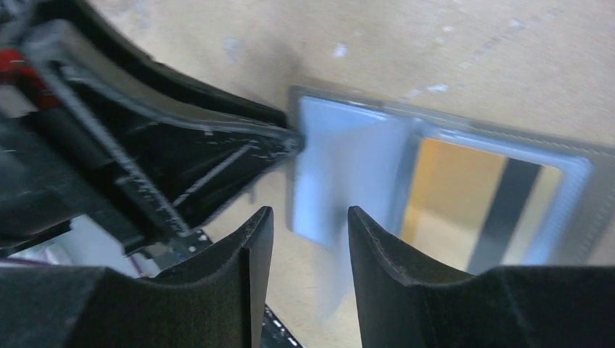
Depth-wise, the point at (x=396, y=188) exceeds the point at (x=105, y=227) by 0.034 m.
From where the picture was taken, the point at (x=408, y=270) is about 0.074 m away.
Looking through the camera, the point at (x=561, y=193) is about 0.128 m away.
